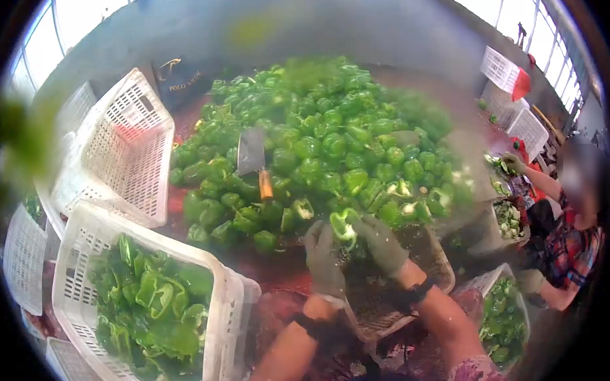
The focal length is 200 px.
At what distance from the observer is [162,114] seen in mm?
672

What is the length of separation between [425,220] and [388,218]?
0.486 ft

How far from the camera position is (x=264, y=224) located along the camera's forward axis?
1.733ft

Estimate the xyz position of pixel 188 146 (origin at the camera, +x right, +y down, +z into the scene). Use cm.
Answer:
(-40.1, -14.7, 60.8)

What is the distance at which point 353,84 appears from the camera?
29.99 inches

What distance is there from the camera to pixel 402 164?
61.0cm

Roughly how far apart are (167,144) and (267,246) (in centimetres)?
59.9

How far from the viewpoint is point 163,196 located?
1.860 feet

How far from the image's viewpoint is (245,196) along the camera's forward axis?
580mm

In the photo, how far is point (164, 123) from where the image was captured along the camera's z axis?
0.70 metres

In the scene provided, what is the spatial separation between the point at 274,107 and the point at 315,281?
675mm

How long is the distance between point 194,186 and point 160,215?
162mm

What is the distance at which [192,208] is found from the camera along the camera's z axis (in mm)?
509

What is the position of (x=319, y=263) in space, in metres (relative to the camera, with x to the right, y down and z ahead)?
(0.023, 0.119, 0.319)

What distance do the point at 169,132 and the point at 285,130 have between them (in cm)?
54.1

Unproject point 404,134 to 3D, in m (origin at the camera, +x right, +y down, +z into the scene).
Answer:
(0.373, -0.205, 0.678)

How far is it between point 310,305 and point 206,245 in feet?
1.12

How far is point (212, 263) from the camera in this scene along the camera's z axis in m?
0.24
